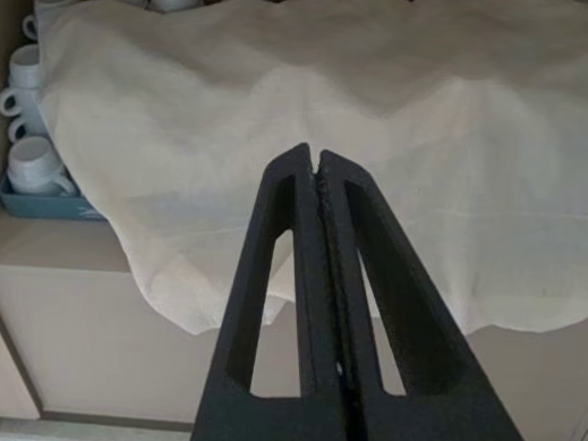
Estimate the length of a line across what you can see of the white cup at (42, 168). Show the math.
Real span ≈ 7.2 cm
Endpoints: (42, 137), (42, 194)
Span in the image = 194 − 137 = 57 px
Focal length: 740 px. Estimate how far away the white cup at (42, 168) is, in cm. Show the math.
Distance = focal length × real span ÷ span in the image = 740 × 7.2 ÷ 57 = 93.5 cm
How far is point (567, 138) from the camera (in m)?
0.808
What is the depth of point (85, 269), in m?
0.907
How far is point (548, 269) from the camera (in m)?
0.842
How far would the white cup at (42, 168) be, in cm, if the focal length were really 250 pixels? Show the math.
Distance = focal length × real span ÷ span in the image = 250 × 7.2 ÷ 57 = 31.6 cm
